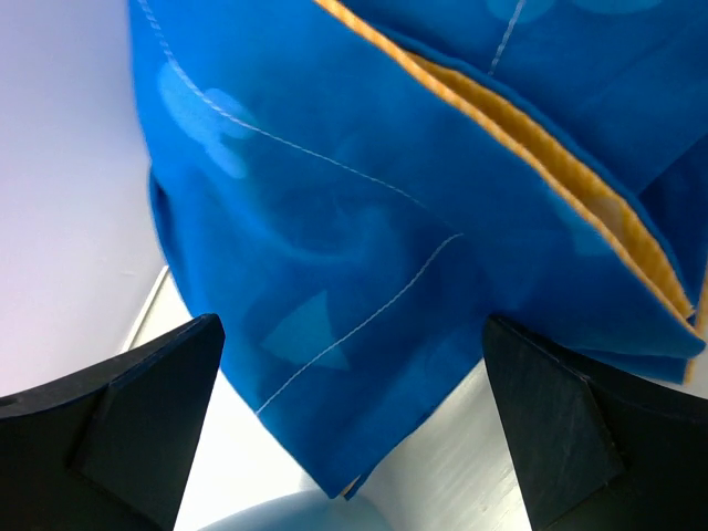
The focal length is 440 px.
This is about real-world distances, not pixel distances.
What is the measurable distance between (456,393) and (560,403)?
0.073 m

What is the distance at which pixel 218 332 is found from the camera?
0.148 m

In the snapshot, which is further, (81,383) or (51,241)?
(51,241)

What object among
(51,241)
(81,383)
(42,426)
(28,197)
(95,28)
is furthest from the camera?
(51,241)

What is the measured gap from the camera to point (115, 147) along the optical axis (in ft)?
0.713

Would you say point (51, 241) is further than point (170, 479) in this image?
Yes

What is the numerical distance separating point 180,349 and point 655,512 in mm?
106

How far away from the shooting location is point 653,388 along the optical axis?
0.082m

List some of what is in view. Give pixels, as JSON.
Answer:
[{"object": "light blue cup", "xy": [287, 517]}, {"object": "folded blue cloth placemat", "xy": [420, 189]}]

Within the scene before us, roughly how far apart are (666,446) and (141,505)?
4.00 inches

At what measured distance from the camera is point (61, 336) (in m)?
0.263

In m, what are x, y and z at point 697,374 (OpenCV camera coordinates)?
(0.101, 0.032, 0.125)

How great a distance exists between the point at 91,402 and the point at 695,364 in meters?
0.154

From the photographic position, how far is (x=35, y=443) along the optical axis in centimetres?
6.5

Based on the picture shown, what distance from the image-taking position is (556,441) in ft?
0.313

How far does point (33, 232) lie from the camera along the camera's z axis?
21.5 centimetres

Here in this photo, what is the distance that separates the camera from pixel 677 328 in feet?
0.340

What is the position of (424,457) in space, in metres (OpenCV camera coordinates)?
(0.029, 0.076, 0.170)
